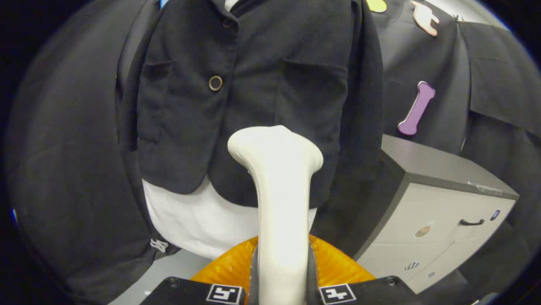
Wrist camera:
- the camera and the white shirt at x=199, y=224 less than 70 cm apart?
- Yes
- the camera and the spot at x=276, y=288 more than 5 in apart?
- No
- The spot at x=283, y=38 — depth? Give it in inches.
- 9.1 in
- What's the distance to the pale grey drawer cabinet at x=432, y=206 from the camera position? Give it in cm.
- 22.9 cm
